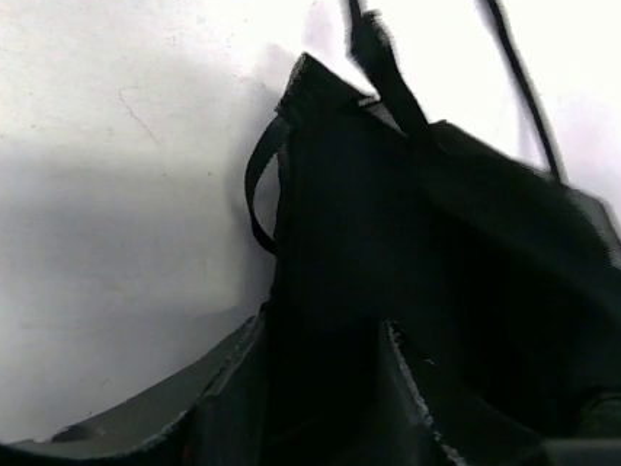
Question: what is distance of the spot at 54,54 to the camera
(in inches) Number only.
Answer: 4.9

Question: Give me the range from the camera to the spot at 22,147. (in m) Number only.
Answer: 0.123

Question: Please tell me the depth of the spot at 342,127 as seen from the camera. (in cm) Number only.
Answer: 15.0

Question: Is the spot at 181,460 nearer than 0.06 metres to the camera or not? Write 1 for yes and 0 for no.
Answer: 0

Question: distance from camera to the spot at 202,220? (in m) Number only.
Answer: 0.151

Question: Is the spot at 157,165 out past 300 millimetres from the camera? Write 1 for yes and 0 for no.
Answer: 0

